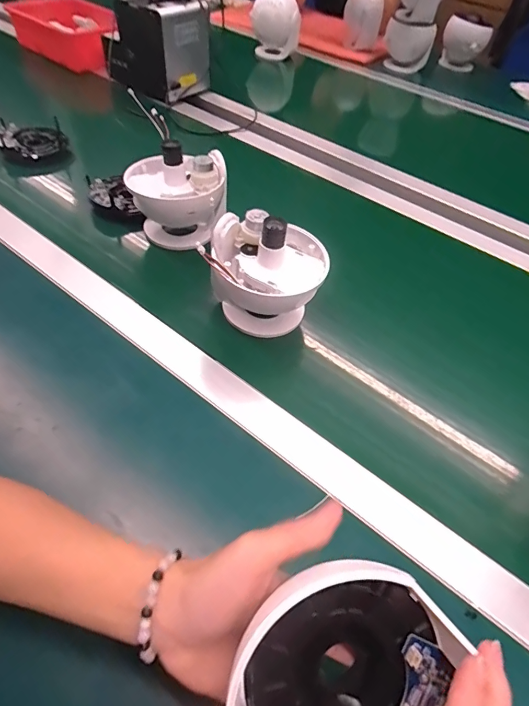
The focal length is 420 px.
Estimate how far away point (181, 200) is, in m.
0.48
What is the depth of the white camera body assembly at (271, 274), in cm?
44.6
